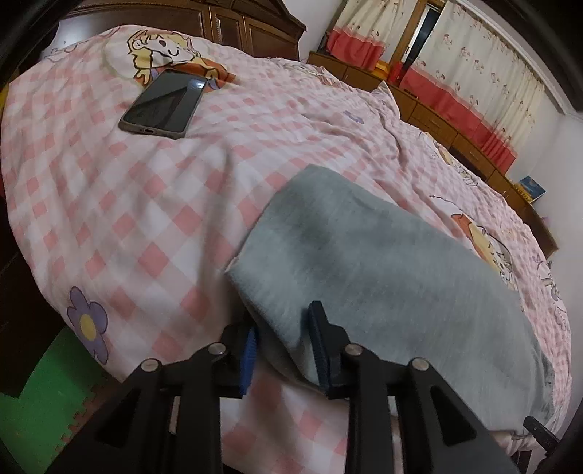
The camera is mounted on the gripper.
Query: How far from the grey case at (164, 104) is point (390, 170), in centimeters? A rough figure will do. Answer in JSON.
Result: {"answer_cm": 36}
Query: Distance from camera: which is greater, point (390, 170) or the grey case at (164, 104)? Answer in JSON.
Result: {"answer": "point (390, 170)"}
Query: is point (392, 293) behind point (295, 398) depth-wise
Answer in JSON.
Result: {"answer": true}
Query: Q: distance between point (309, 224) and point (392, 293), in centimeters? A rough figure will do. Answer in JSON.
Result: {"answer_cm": 7}
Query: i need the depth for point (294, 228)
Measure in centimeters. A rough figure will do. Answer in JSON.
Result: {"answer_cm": 14}
